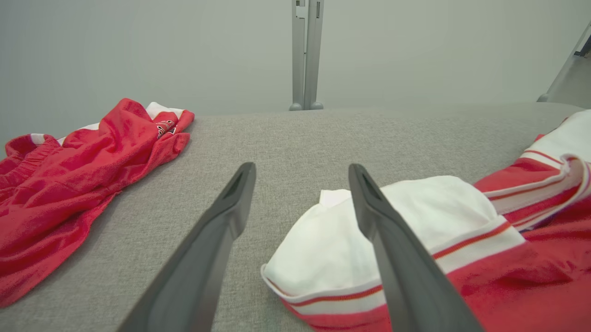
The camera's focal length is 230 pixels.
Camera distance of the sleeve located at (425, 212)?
about 14.8 centimetres

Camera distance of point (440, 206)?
about 14.9 centimetres

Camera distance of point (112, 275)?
about 15.2 centimetres

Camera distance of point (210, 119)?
about 35.5 centimetres

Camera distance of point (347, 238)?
about 13.8 centimetres

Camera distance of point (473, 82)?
about 75.3 centimetres

